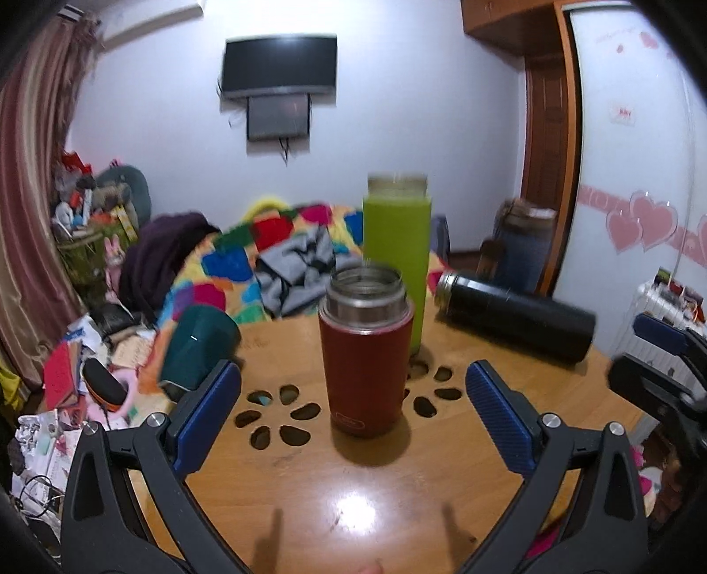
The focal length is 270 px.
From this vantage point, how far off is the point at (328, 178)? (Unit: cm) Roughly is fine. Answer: 177 cm
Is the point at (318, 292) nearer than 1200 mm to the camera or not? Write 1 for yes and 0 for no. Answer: 1
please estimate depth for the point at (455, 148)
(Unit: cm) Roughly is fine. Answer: 188 cm
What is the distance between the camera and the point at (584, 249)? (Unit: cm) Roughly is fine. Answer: 107 cm
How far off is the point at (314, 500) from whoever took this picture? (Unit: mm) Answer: 142 mm
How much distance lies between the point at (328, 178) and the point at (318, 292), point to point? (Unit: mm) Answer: 1412 mm
